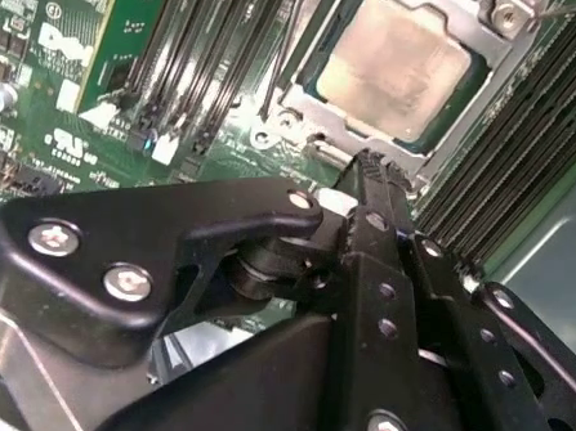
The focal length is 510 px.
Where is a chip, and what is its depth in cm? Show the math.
Location: (393, 71)
Edge pixels: (357, 128), (431, 9)
Size in the image = √((431 - 357)² + (128 - 9)²) = 140 px
Real size ≈ 4.7 cm
Distance = focal length · real size / size in the image = 510 · 4.7 / 140 = 17.1 cm
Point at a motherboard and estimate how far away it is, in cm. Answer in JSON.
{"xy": [112, 48], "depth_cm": 15.3}
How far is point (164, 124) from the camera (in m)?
0.18
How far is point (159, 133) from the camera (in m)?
0.18
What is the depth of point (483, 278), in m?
0.23
